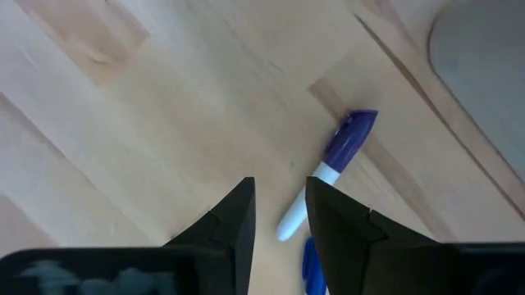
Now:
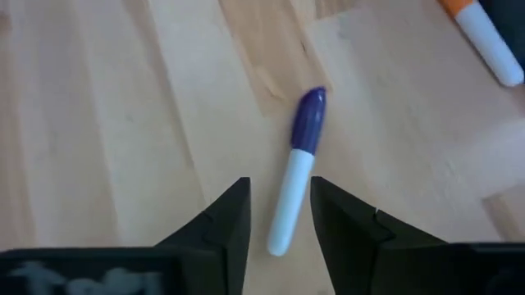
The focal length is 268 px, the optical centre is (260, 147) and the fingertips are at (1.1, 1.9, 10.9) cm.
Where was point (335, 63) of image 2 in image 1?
[141, 4]
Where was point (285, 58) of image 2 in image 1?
[92, 17]
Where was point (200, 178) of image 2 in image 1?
[81, 170]
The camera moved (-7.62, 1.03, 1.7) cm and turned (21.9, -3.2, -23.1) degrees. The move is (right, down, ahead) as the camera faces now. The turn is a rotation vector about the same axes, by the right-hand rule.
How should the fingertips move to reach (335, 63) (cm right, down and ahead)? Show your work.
Same point in image 1: (141, 4)
Lens distortion: small
Corrected for the turn = (141, 4) rotated by (-21.9, 3.2, 23.1) degrees = (210, 91)
Disparity in x = 210 − 335 = -125 px
Pixels from centre = 210 − 260 = -50 px
Depth = (focal length × move right − pixels from centre × move ahead) ÷ disparity = (268 × (-7.62) − (-50) × 1.7) ÷ (-125) = (-2042.16 − (-85)) ÷ (-125) = -1957.16 ÷ (-125) = 15.7 cm
Right of the camera = (x − centre x) × depth ÷ focal length = (335 − 260) × 15.7 ÷ 268 = 4.4 cm
Down from the camera = (y − centre y) × depth ÷ focal length = (63 − 147) × 15.7 ÷ 268 = -4.9 cm
From the fingertips = (right, down, depth) − fingertips = (4.4, -4.9, 15.7) − (1.1, 1.9, 10.9) = (3.3, -6.8, 4.8) cm
Is that point where the fingertips would close? no
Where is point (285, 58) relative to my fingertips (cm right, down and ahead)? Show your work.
Same point in image 1: (92, 17)
Lens distortion: small
Corrected for the turn = (92, 17) rotated by (-21.9, 3.2, 23.1) degrees = (167, 85)
Disparity in x = 167 − 285 = -118 px
Pixels from centre = 167 − 260 = -93 px
Depth = (focal length × move right − pixels from centre × move ahead) ÷ disparity = (268 × (-7.62) − (-93) × 1.7) ÷ (-118) = (-2042.16 − (-158.1)) ÷ (-118) = -1884.06 ÷ (-118) = 16.0 cm
Right of the camera = (x − centre x) × depth ÷ focal length = (285 − 260) × 16.0 ÷ 268 = 1.5 cm
Down from the camera = (y − centre y) × depth ÷ focal length = (58 − 147) × 16.0 ÷ 268 = -5.3 cm
From the fingertips = (right, down, depth) − fingertips = (1.5, -5.3, 16.0) − (1.1, 1.9, 10.9) = (0.4, -7.2, 5.1) cm
Is that point where the fingertips would close? no
